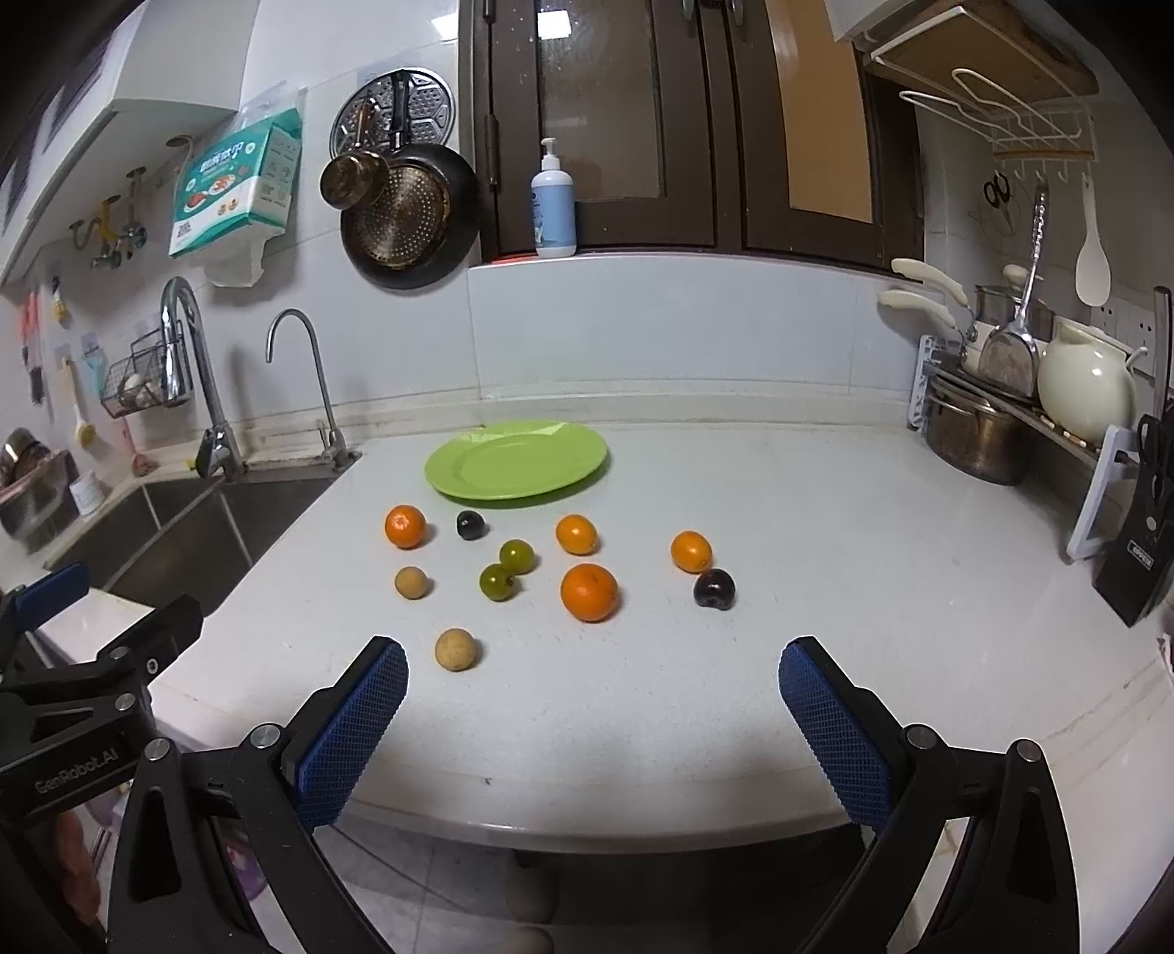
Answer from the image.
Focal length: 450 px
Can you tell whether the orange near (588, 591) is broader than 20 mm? Yep.
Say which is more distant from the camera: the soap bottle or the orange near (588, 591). soap bottle
